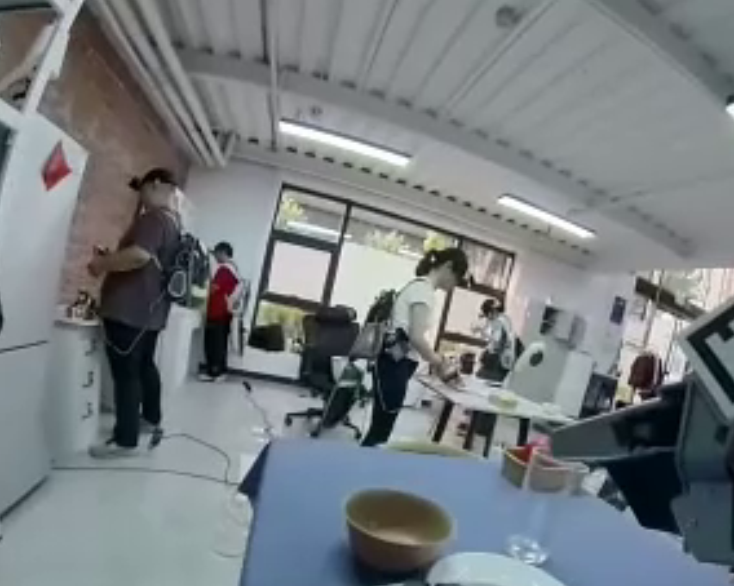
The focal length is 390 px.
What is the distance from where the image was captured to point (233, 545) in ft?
4.628

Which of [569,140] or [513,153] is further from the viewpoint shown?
[513,153]

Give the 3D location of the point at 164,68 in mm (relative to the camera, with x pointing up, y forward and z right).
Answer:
(1709, 2759, -1506)

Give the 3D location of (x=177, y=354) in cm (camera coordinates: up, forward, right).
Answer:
(-51.5, 354.5, -178.7)

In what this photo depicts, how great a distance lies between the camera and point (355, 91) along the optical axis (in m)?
3.300

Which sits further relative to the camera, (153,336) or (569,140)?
(569,140)

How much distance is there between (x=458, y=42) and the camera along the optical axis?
2.436m

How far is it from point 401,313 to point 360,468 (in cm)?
163.6

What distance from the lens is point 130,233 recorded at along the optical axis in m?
2.091

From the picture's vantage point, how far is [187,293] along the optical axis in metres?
2.231

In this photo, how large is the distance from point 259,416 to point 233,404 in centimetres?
39.2

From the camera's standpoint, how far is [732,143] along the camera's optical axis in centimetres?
210.0

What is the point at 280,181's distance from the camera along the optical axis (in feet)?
16.863

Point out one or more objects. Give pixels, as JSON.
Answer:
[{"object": "plate", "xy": [494, 576]}, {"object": "bowl", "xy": [396, 530]}]

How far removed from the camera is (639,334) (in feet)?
16.024

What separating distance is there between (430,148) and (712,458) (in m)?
4.318

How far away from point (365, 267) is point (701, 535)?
5065 mm

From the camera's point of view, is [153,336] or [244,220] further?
[244,220]
